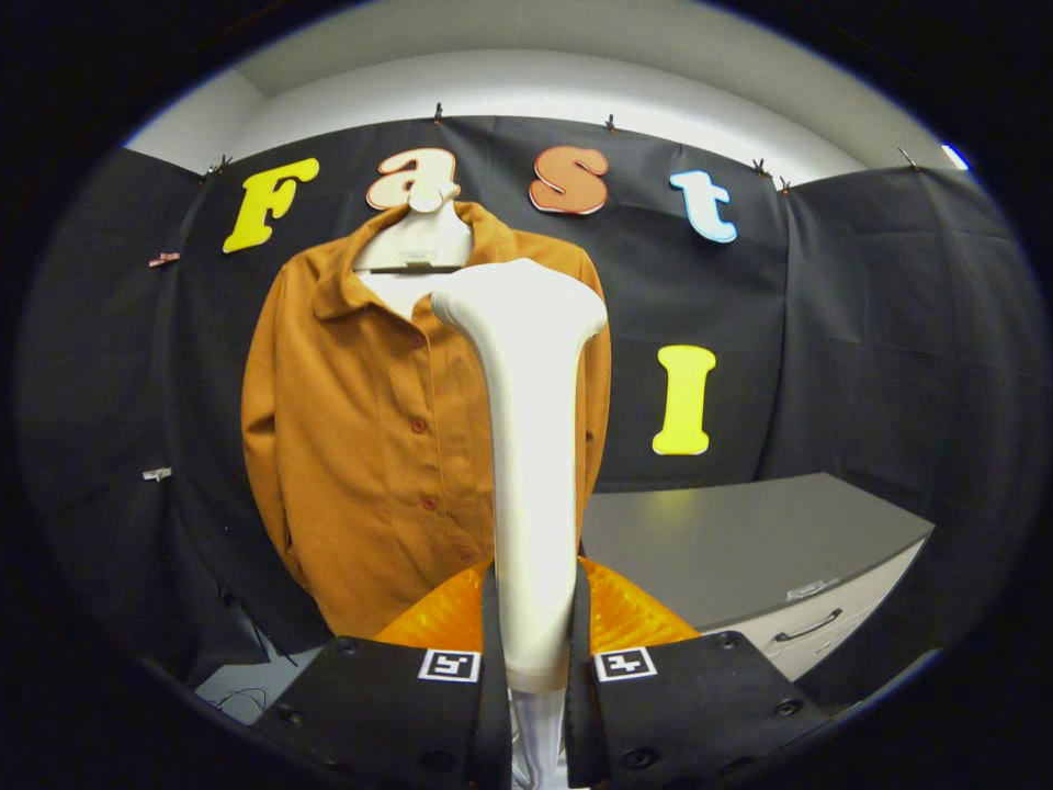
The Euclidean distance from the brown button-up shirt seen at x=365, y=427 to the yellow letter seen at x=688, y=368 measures 75.0 cm.
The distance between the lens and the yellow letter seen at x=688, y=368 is 83.6 cm.
